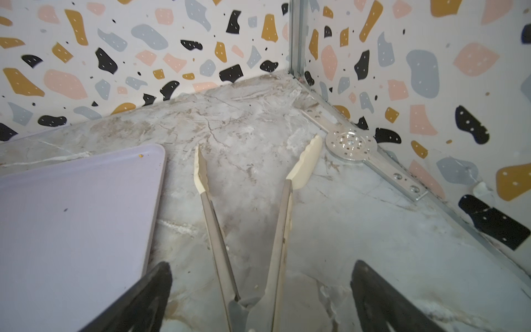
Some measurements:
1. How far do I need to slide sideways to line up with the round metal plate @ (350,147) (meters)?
0.125 m right
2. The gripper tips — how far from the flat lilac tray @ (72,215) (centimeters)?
26.6 cm
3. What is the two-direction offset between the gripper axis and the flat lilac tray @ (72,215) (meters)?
0.229 m left; 0.067 m down
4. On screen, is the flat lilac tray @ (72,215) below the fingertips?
no
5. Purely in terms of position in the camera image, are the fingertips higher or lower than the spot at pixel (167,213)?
lower
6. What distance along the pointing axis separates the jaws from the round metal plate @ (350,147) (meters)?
0.175 m
